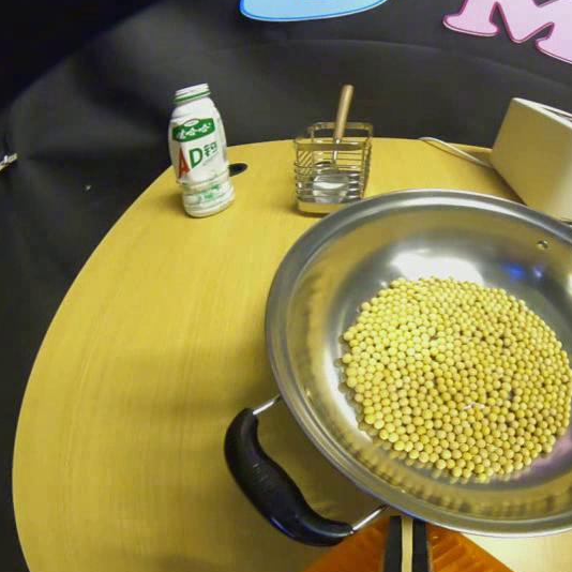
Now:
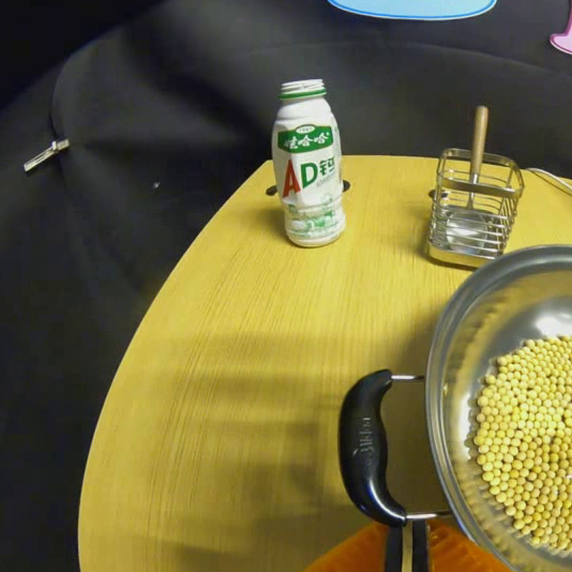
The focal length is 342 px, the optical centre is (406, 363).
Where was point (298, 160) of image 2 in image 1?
[186, 147]
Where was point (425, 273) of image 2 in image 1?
[295, 225]
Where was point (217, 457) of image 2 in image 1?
[117, 379]
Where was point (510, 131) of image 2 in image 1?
[401, 107]
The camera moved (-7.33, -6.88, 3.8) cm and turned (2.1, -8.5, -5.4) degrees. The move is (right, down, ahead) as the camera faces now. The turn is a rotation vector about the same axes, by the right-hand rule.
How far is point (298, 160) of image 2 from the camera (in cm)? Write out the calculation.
Same point in image 1: (186, 147)
Lens distortion: too large to triangulate
Depth by eye ≈ 23.1 cm
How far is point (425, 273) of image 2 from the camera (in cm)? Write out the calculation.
Same point in image 1: (295, 225)
Lens distortion: too large to triangulate
Depth by eye ≈ 30.8 cm
